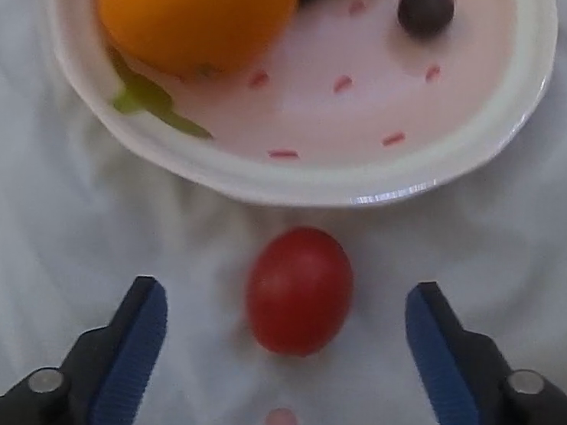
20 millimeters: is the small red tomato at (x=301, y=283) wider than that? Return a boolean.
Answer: True
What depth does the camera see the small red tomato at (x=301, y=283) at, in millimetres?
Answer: 133 millimeters.
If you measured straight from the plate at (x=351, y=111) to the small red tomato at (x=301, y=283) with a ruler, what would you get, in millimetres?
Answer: 68 millimeters.
